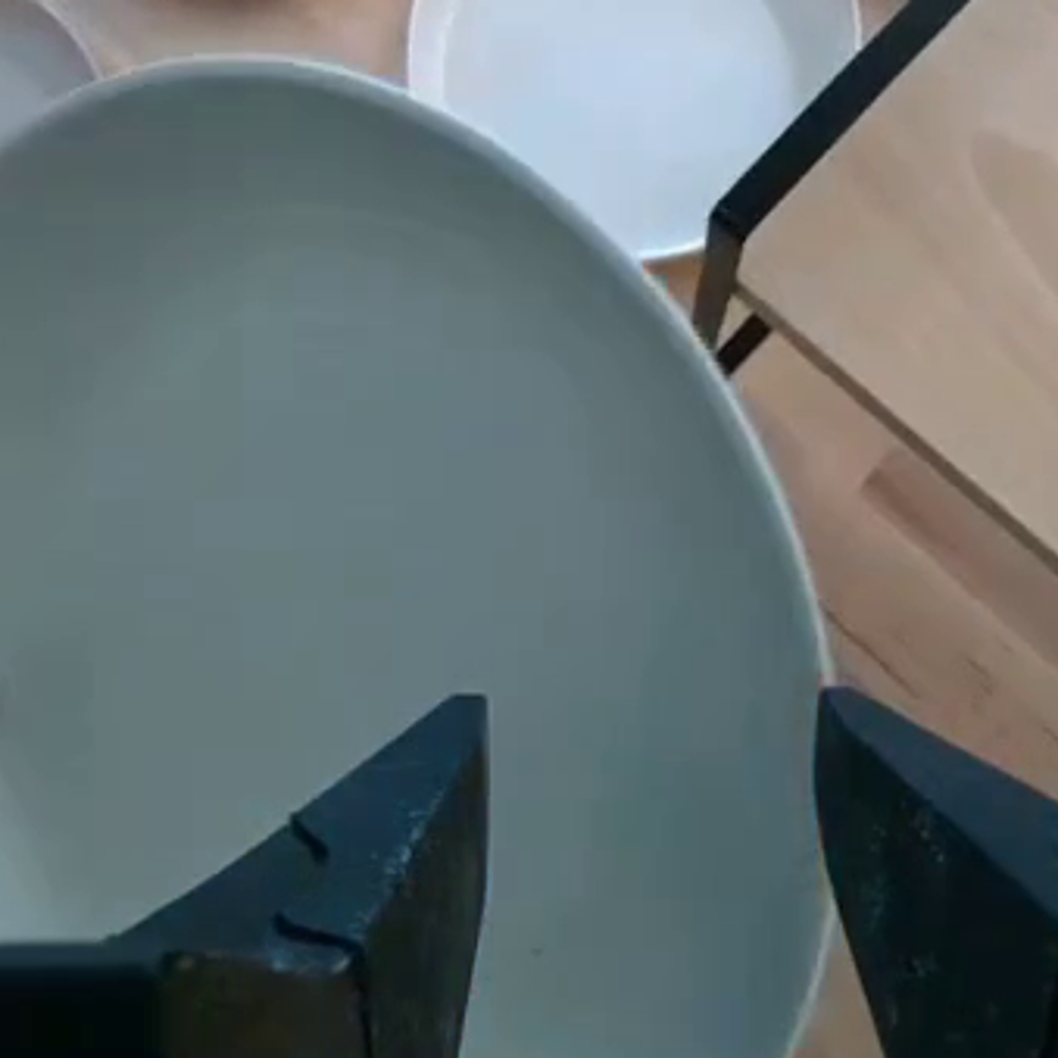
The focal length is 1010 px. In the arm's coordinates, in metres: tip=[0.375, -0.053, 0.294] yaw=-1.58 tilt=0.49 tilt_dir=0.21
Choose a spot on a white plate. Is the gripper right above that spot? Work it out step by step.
White plate: pixel (298, 466)
Going straight down, the gripper lands at: (667, 726)
Error right in the image ≈ -0.065 m
Error up in the image ≈ 0.044 m
Image right, in the arm's axes = (cos(yaw), sin(yaw)) = (cos(-1.58), sin(-1.58)) = (-0.009, -1.000)
Image up, in the arm's axes = (-sin(yaw), cos(yaw)) = (1.000, -0.009)
Move = error right × image right + error up × image up = -0.065 × (-0.009, -1.000) + 0.044 × (1.000, -0.009) = (0.045, 0.065) m
New position = tip + move = (0.375, -0.053) + (0.045, 0.065) = (0.420, 0.012) m
Distance to move = √(0.045² + 0.065²) = 0.079 m
Lined up (within 0.02 m)? 0.079 ≥ 0.02, so no
